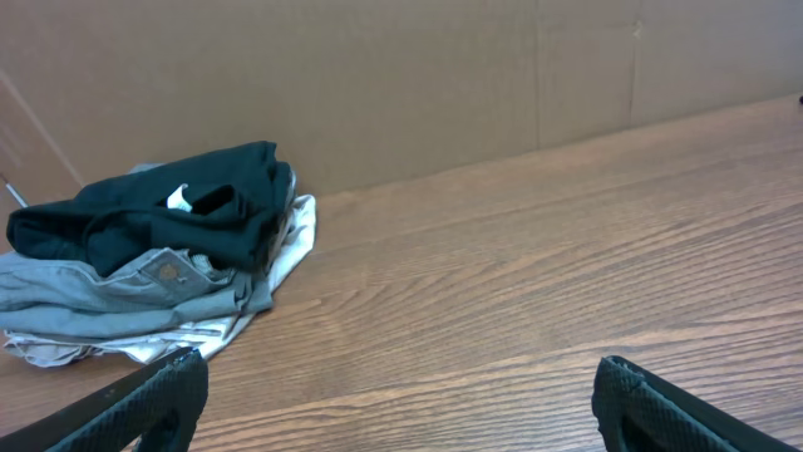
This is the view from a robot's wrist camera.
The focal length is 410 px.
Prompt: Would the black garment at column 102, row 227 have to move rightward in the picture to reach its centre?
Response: yes

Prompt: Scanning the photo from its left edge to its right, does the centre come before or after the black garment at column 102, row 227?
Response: after

